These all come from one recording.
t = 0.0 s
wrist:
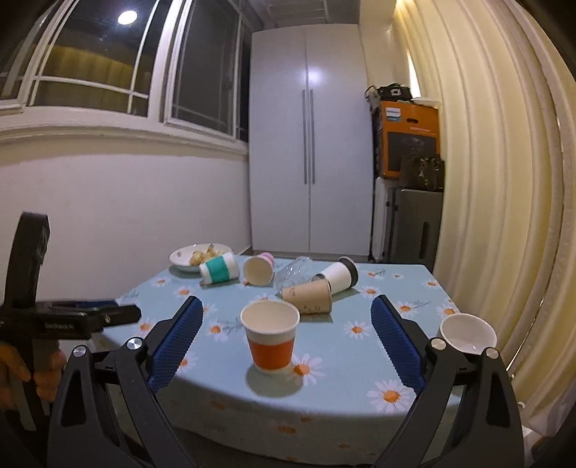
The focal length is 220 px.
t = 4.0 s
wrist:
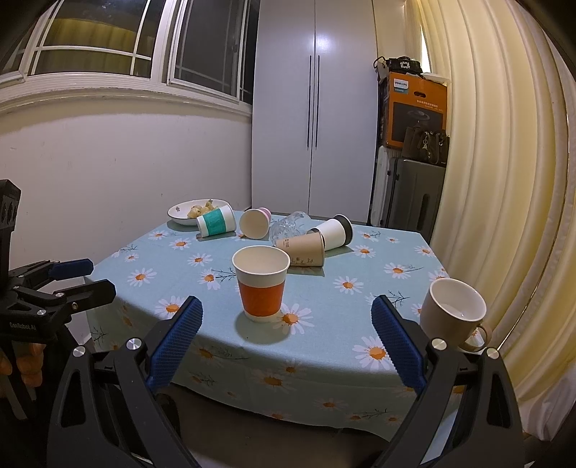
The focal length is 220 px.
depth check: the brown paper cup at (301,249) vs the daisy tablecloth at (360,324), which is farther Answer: the brown paper cup
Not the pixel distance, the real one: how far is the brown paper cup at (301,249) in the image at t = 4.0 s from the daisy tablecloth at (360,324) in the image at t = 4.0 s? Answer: 17.6 cm
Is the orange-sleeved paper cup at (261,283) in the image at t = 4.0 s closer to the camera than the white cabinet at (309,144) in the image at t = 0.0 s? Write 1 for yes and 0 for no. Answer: 1
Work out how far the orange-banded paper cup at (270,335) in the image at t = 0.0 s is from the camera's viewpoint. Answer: 23.8 cm
